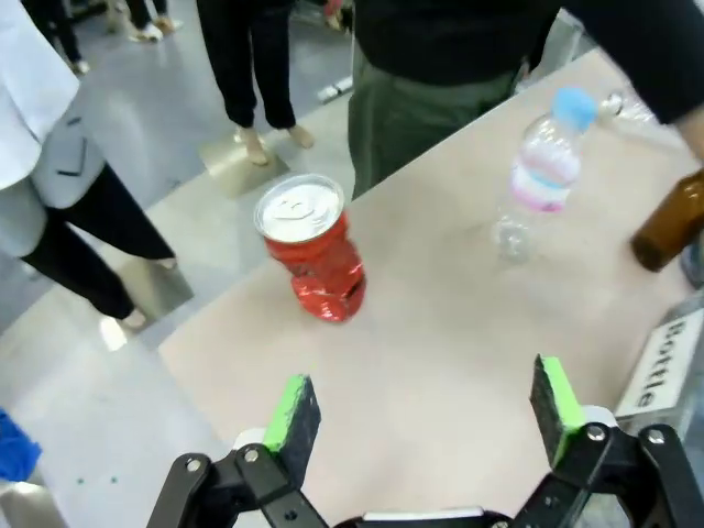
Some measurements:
Q: If every pixel's x is replaced by the image width minus x, which side of the brown bottle at pixel [675, 222] does the small plastic bottle at pixel [548, 164] land on, left or right?
A: right
Q: Which way, left or right in the camera's view, would the brown bottle at pixel [675, 222] move if kicked on the side turned toward the small plastic bottle at pixel [548, 164]?
A: right
